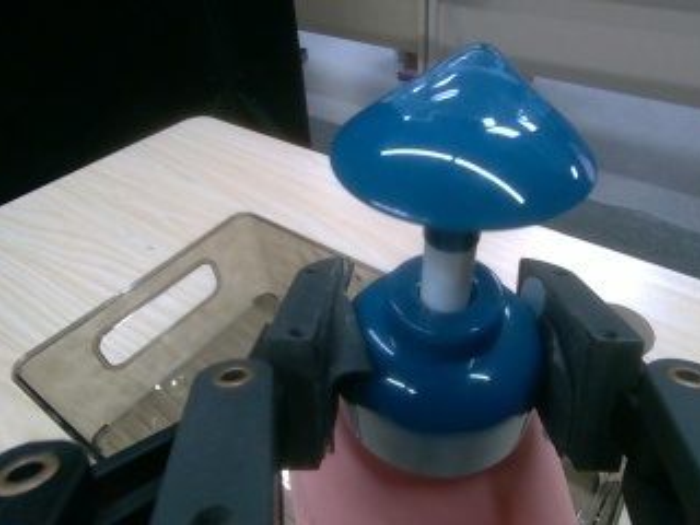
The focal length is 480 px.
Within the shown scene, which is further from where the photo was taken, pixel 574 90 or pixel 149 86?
pixel 574 90

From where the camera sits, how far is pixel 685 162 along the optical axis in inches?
69.33

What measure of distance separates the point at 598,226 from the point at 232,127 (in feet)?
4.395

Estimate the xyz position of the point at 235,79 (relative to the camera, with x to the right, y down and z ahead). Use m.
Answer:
(-0.348, -0.559, 1.482)

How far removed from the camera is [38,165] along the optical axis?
108.1 cm

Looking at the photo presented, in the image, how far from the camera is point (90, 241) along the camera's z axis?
0.443 meters

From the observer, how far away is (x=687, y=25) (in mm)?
1241

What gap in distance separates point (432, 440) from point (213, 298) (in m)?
0.276

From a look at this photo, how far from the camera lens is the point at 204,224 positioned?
0.451 metres

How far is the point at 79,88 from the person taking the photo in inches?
43.37

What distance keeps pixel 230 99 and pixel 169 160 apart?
105.1 centimetres

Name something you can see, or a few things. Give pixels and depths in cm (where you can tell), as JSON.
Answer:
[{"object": "blue pump cap", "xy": [458, 219]}, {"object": "pink bottle", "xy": [427, 493], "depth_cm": 8.6}, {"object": "clear bin", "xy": [141, 329]}]

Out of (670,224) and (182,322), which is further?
(670,224)

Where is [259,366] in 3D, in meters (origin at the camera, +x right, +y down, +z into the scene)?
(-0.013, 0.015, 0.071)

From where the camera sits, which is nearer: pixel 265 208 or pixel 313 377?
pixel 313 377

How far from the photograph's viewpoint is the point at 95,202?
0.493 m

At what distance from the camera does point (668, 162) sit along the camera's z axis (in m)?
1.769

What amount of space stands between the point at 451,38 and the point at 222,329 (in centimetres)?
159.9
